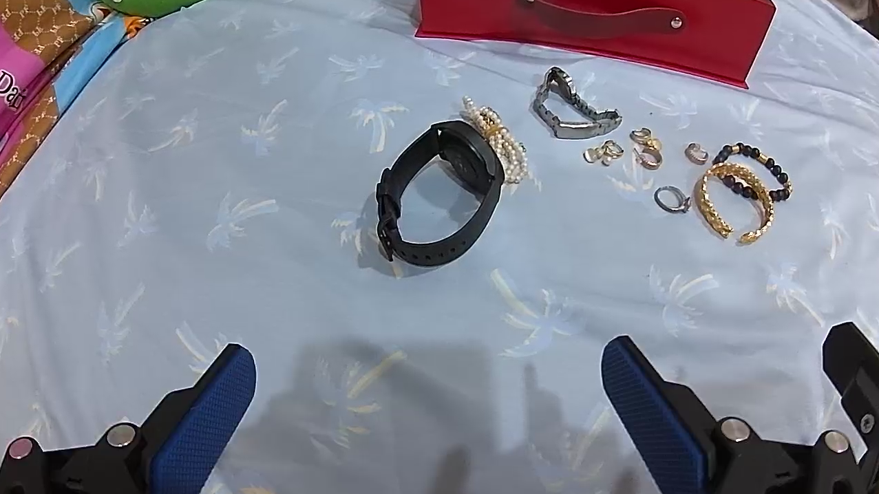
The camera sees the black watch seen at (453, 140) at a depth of 22.7 centimetres.
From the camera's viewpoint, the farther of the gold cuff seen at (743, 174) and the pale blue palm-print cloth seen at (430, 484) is the gold cuff.
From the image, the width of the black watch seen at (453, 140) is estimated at 7.7 centimetres.
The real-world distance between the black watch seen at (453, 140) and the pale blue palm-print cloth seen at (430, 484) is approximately 17.2 centimetres.
